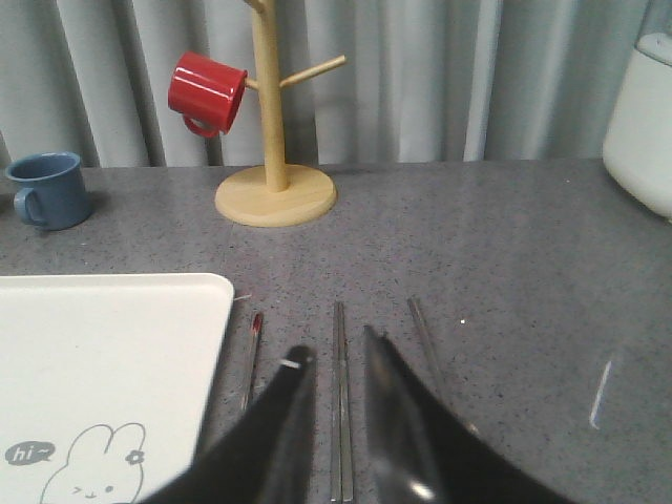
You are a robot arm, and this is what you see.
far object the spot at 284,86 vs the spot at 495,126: spot at 495,126
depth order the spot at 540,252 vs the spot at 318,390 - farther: spot at 540,252
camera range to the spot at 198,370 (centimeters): 40
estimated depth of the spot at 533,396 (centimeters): 38
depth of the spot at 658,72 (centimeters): 54
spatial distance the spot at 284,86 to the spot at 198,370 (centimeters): 32
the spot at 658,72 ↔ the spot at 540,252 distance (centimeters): 22
